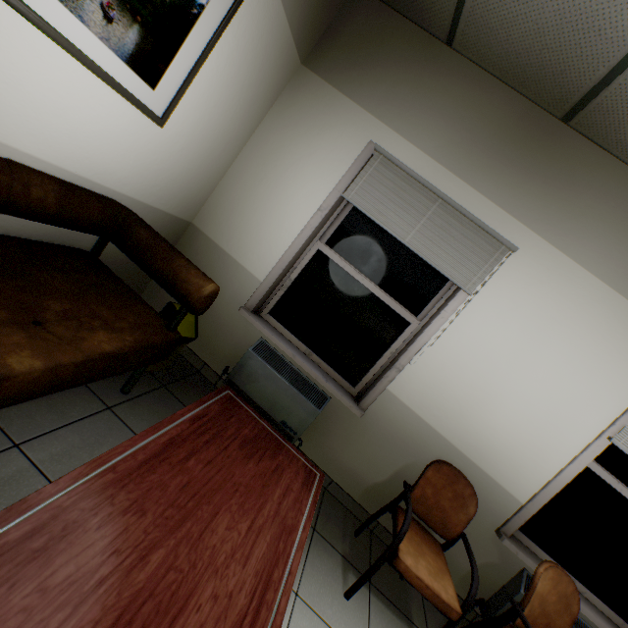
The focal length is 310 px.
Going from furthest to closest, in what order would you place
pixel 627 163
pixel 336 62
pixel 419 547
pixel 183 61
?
1. pixel 336 62
2. pixel 627 163
3. pixel 419 547
4. pixel 183 61

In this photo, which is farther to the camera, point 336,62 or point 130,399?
point 336,62

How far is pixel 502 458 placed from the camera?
2416mm

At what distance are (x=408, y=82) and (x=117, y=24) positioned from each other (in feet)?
6.46

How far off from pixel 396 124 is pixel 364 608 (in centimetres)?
336

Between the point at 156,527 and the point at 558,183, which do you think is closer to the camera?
the point at 156,527

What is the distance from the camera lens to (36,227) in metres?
1.76

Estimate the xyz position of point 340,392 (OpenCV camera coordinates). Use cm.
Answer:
(21, 64, 258)

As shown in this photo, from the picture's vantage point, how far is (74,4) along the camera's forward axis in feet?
4.17

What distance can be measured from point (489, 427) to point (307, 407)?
4.64 feet

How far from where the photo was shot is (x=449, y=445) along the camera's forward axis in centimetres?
249

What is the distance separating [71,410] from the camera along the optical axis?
172cm

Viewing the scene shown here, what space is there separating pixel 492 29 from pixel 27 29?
98.2 inches

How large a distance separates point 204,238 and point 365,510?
2.72 m

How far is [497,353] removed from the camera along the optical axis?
239 cm

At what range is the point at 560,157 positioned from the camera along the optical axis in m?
2.26

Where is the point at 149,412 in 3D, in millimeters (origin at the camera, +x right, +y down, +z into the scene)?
(-1086, 651, 2074)

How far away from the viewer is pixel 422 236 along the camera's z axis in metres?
2.42

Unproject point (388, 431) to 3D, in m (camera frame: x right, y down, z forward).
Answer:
(0.61, 0.96, 2.57)

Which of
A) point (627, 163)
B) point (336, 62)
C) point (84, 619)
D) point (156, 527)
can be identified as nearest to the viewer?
point (84, 619)

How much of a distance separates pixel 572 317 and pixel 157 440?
2752mm

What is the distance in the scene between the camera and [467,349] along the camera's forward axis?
2.43 metres

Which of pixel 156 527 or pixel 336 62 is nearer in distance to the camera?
pixel 156 527
